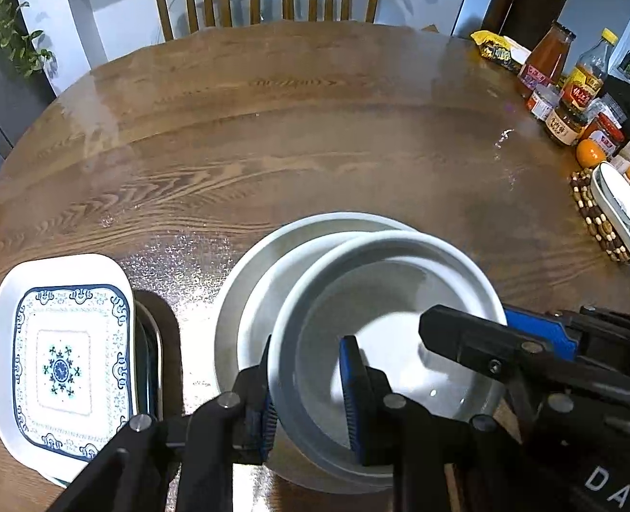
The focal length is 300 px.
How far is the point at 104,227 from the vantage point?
0.701ft

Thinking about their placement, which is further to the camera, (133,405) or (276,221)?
(276,221)

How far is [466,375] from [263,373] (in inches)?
3.08

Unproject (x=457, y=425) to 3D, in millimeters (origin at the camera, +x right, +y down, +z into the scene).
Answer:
(41, 48, 67)

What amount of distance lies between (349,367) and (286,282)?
0.172 feet

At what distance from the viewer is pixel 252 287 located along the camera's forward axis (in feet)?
0.46

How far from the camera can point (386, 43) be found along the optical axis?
414 millimetres

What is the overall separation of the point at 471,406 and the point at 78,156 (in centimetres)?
42.4

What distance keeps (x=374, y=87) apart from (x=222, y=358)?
35.2 centimetres

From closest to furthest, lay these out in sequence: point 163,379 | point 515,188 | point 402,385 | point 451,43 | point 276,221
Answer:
point 402,385 < point 163,379 < point 276,221 < point 515,188 < point 451,43

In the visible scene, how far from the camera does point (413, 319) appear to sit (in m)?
0.12

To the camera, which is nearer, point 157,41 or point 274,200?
point 274,200

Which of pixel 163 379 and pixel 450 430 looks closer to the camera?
pixel 450 430

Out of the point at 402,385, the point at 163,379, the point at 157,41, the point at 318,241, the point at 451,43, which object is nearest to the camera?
the point at 402,385

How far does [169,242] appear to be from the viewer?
0.691 ft

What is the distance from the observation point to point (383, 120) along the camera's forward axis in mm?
295

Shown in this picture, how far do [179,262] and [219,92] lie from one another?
0.751 feet

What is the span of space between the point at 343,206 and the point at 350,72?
0.781 ft

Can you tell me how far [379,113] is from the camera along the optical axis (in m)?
0.30

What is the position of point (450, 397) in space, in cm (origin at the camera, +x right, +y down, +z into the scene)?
(5.5, 5.6, 9.9)

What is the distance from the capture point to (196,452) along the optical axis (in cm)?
5.4

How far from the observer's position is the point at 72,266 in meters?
0.15

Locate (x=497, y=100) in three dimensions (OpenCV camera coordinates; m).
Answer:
(0.297, -0.259, 0.366)
